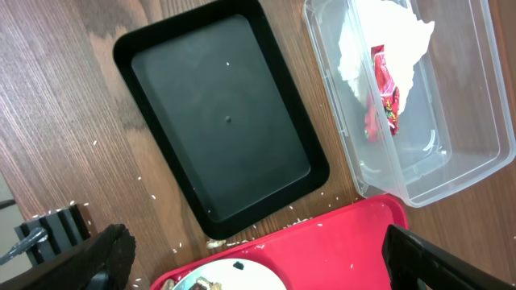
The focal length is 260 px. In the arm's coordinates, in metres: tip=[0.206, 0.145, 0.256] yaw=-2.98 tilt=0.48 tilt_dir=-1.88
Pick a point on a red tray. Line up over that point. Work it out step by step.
Red tray: pixel (321, 254)
Going straight down, the gripper lands at: (212, 163)
Offset right in the picture ≈ 0.166 m
Offset up in the picture ≈ -0.142 m
Picture right, in the arm's axes = (cos(yaw), sin(yaw)) = (cos(-2.98), sin(-2.98)) = (-0.987, -0.161)
Picture up, in the arm's axes = (-sin(yaw), cos(yaw)) = (0.161, -0.987)
Move = offset right · picture right + offset up · picture up = 0.166 · (-0.987, -0.161) + (-0.142) · (0.161, -0.987) = (-0.187, 0.113) m
Target = tip + move = (0.206, 0.145) + (-0.187, 0.113) = (0.019, 0.258) m
Distance to move = √((-0.187)² + 0.113²) = 0.218 m
Lined up before moving (within 0.02 m)? 0.218 ≥ 0.02, so no
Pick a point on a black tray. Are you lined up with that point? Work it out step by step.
Black tray: pixel (201, 64)
Going straight down, the gripper lands at: (212, 163)
Offset right in the picture ≈ -0.015 m
Offset up in the picture ≈ 0.131 m
Picture right, in the arm's axes = (cos(yaw), sin(yaw)) = (cos(-2.98), sin(-2.98)) = (-0.987, -0.161)
Picture up, in the arm's axes = (-sin(yaw), cos(yaw)) = (0.161, -0.987)
Move = offset right · picture right + offset up · picture up = -0.015 · (-0.987, -0.161) + 0.131 · (0.161, -0.987) = (0.036, -0.127) m
Target = tip + move = (0.206, 0.145) + (0.036, -0.127) = (0.242, 0.018) m
Distance to move = √(0.036² + (-0.127)²) = 0.132 m
Lined up (within 0.02 m)? 0.132 ≥ 0.02, so no
